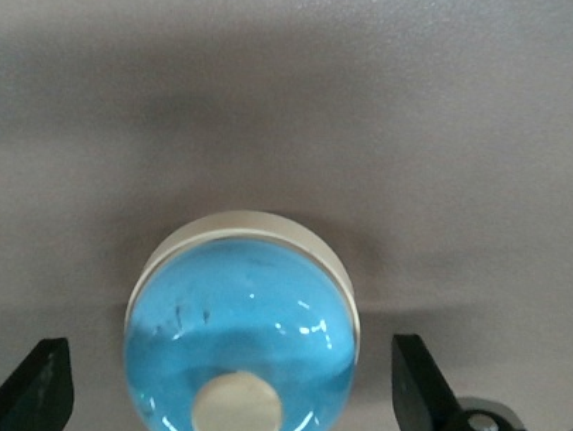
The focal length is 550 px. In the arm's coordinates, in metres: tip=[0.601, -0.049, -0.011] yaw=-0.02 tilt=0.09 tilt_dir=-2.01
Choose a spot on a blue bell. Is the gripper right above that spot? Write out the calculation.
Blue bell: at (240, 352)
Spot straight below the gripper: (231, 346)
Error right in the image ≈ 0.007 m
Error up in the image ≈ 0.022 m
Image right, in the arm's axes = (cos(yaw), sin(yaw)) = (cos(-0.02), sin(-0.02)) = (1.000, -0.020)
Image up, in the arm's axes = (-sin(yaw), cos(yaw)) = (0.020, 1.000)
Move = error right * image right + error up * image up = 0.007 * (1.000, -0.020) + 0.022 * (0.020, 1.000) = (0.007, 0.022) m
New position = tip + move = (0.601, -0.049) + (0.007, 0.022) = (0.608, -0.027) m
Distance to move = sqrt(0.007^2 + 0.022^2) = 0.023 m
Lined up (within 0.02 m)? 0.023 >= 0.02, so no
